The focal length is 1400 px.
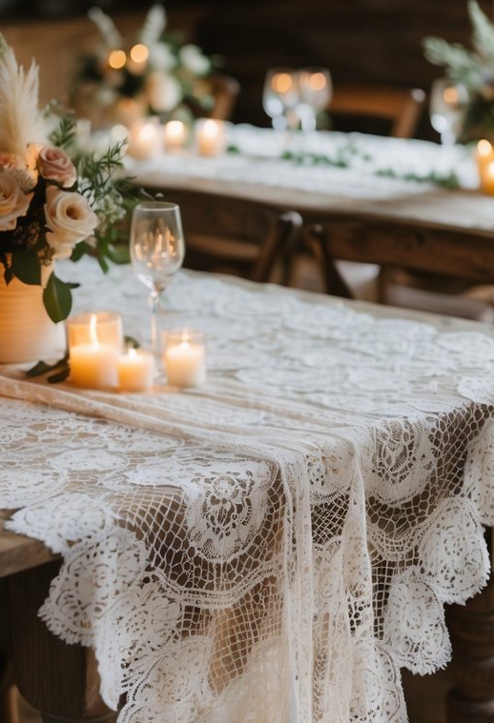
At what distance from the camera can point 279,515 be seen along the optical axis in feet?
4.93

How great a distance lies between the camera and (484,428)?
1725mm

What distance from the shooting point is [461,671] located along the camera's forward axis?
6.02 feet

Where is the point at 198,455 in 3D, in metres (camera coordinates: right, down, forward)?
(-0.05, 0.10, 1.54)

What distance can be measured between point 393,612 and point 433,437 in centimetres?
21

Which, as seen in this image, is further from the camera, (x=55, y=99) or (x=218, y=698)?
(x=55, y=99)

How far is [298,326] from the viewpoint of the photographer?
6.96 ft

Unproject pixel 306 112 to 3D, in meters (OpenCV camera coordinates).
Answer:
(0.17, -0.70, 3.93)

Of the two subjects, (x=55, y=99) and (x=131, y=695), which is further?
(x=55, y=99)

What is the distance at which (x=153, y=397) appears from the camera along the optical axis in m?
1.77

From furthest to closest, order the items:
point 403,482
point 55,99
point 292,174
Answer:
point 292,174, point 55,99, point 403,482

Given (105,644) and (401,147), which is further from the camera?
(401,147)

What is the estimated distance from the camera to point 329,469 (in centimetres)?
155

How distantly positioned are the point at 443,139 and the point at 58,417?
7.45 feet

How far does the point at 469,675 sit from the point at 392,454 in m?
0.39

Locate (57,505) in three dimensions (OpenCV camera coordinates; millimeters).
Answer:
(-188, 143, 1404)

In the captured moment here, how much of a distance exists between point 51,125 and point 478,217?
1370 mm

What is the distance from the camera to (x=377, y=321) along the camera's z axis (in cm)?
215

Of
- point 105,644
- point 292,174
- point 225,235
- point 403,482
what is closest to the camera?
point 105,644

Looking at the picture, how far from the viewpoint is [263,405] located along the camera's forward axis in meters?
1.73

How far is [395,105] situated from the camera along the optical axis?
170 inches

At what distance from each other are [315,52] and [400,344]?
4.47 metres

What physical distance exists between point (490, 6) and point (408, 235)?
358 cm
